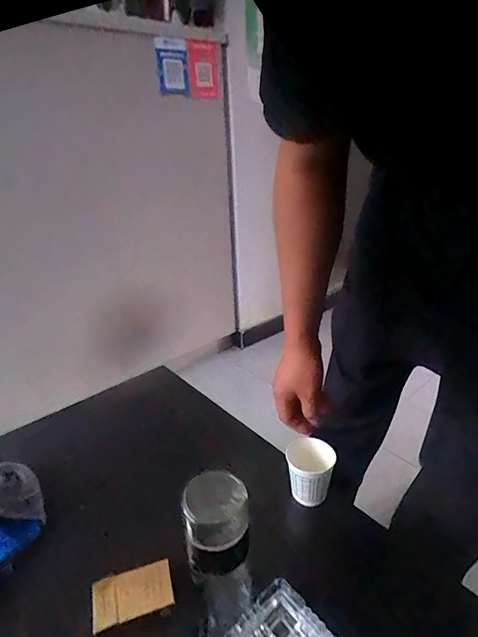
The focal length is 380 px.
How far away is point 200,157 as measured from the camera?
1440mm

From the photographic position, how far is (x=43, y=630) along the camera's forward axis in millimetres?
498

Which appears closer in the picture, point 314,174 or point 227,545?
point 227,545

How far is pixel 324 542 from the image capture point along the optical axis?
634mm

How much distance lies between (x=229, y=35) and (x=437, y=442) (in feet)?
4.91

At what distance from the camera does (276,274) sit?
6.228 feet

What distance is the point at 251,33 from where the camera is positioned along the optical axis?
1466 mm

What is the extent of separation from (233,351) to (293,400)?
129.5 centimetres

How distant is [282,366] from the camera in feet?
1.80

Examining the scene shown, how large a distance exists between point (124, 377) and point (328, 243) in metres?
1.22

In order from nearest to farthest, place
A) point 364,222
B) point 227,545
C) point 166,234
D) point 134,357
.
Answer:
point 227,545 < point 364,222 < point 166,234 < point 134,357

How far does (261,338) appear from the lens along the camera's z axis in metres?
1.90

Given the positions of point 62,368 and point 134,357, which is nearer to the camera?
point 62,368

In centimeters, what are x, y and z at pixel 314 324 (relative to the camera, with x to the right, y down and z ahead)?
(10.5, 0.8, 53.2)

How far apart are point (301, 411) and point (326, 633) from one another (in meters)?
0.25

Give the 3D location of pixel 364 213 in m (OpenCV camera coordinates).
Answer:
(0.190, -0.160, 0.582)

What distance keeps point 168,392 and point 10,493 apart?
0.31 metres

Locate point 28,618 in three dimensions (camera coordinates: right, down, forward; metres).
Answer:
(-0.271, 0.386, 0.495)

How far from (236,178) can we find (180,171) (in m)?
0.30

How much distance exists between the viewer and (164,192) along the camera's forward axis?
4.285 feet

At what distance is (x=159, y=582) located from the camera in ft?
1.52

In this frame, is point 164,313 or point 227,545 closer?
point 227,545

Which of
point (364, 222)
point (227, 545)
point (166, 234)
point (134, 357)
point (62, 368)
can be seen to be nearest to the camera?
point (227, 545)
